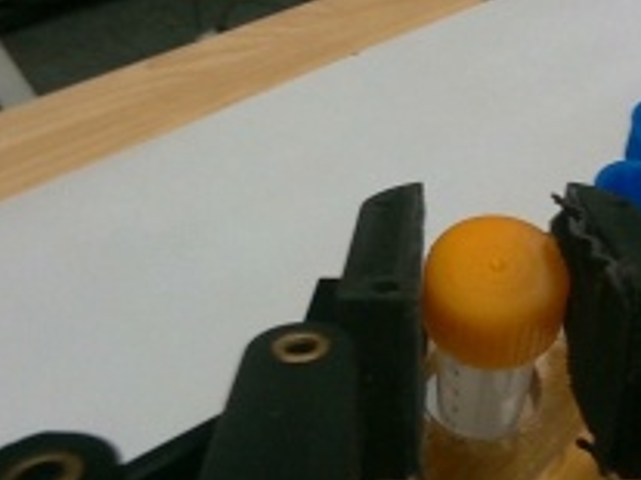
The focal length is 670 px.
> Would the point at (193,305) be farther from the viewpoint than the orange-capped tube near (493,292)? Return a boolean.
true
